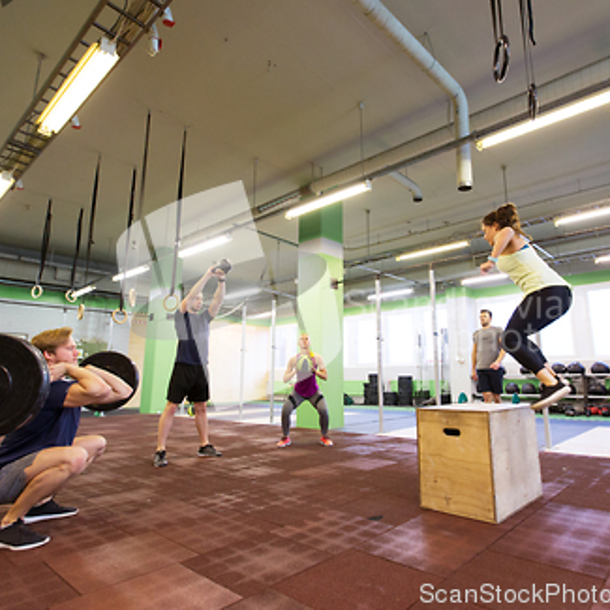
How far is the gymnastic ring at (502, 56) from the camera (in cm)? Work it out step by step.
Opposite edges: (502, 34), (500, 83)
Real size ≈ 26.8 cm
Size in the image = √((502 − 500)² + (83 − 34)²) = 49 px
Focal length ≈ 410 px
Distance from the camera = focal length × real size ÷ size in the image = 410 × 26.8 ÷ 49 = 224.2 cm
